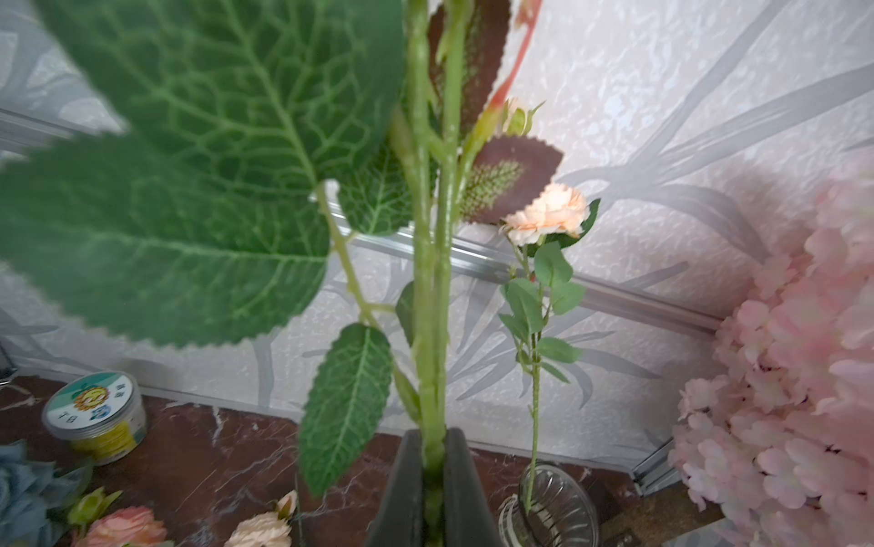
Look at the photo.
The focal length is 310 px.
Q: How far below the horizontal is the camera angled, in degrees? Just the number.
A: 33
